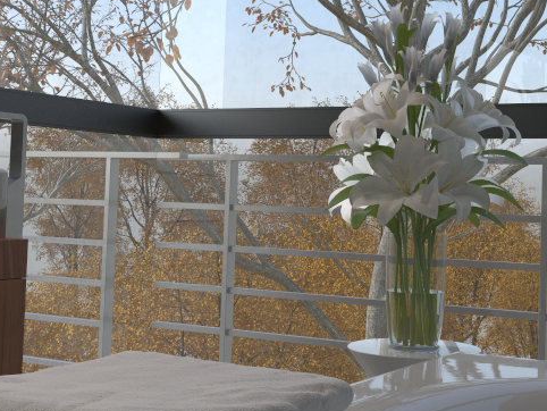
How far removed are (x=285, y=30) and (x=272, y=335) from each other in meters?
13.5

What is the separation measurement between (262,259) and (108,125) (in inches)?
491

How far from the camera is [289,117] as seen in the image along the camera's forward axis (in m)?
3.03

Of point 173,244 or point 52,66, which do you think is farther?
point 52,66

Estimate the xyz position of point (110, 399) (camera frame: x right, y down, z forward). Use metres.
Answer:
(-0.14, 0.17, 0.93)

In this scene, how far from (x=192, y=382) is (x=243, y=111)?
2.15 meters

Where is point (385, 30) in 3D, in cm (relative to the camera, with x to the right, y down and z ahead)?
(25, -40, 227)

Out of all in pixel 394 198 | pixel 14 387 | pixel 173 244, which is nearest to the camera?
pixel 14 387

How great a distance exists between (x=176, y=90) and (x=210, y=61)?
29cm

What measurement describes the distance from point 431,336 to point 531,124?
2.30ft

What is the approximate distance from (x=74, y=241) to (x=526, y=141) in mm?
4385

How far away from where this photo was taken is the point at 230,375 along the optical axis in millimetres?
1044

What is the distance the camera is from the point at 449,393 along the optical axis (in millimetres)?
1668

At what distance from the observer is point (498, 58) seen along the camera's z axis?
1578 cm

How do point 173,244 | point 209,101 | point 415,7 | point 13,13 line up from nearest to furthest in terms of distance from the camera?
1. point 13,13
2. point 209,101
3. point 173,244
4. point 415,7

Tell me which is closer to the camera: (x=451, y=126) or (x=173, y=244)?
(x=451, y=126)

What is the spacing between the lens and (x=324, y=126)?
296 cm

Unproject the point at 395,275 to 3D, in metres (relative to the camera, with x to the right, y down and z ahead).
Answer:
(0.27, 0.16, 2.25)

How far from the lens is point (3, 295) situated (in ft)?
7.14

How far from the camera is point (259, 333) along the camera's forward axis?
24.4ft

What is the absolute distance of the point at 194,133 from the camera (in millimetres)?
3222

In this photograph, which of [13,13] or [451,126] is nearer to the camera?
[451,126]

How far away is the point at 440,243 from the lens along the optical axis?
2244mm
